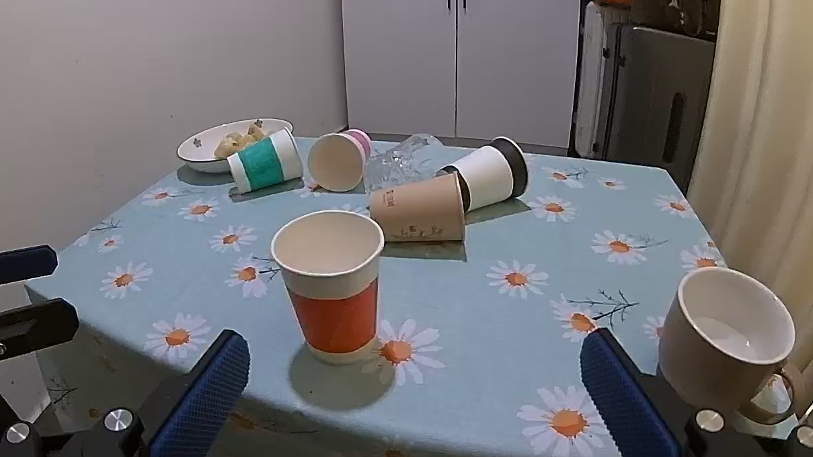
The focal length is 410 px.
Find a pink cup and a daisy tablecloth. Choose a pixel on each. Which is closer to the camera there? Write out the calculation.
Pink cup: at (340, 160), depth ≈ 51.0 cm
Daisy tablecloth: at (485, 347), depth ≈ 29.4 cm
Compare the depths: 29.4 < 51.0
Closer: daisy tablecloth
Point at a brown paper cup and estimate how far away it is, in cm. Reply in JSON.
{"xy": [421, 205], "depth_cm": 38.6}
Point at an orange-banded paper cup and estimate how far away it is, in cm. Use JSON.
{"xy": [331, 286], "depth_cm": 23.6}
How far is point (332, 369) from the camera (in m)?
0.279
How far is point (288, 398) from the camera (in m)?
0.253
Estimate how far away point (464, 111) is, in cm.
172.7
